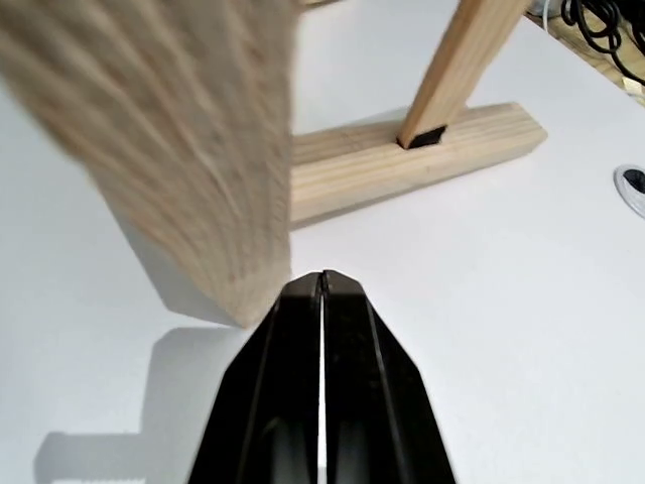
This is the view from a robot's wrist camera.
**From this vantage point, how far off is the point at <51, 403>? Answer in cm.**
11.2 centimeters

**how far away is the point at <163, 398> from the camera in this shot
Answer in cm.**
11.9 centimeters

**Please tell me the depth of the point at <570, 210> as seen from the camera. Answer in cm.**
19.9 centimeters

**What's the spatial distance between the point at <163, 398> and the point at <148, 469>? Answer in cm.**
2.3 centimeters

